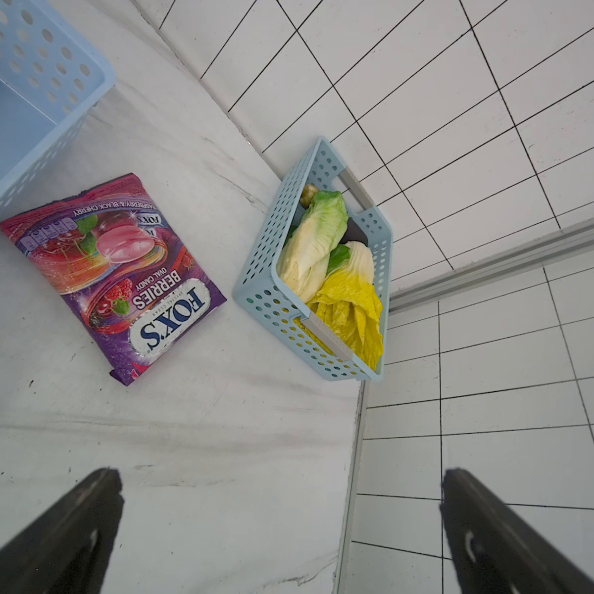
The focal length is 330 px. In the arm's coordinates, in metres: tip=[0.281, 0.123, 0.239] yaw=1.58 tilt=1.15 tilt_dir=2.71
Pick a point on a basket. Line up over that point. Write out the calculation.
Basket: at (263, 295)
Spot straight below the gripper: (66, 491)
Error right in the image ≈ 0.132 m
Error up in the image ≈ 0.180 m
Image right, in the arm's axes = (cos(yaw), sin(yaw)) = (cos(1.58), sin(1.58)) = (-0.009, 1.000)
Image up, in the arm's axes = (-sin(yaw), cos(yaw)) = (-1.000, -0.009)
Move = error right × image right + error up × image up = 0.132 × (-0.009, 1.000) + 0.180 × (-1.000, -0.009) = (-0.181, 0.130) m
Goal = tip + move = (0.281, 0.123) + (-0.181, 0.130) = (0.100, 0.253) m
Distance to move = √((-0.181)² + 0.130²) = 0.223 m
Lined up to begin with (within 0.02 m)? 0.223 ≥ 0.02, so no
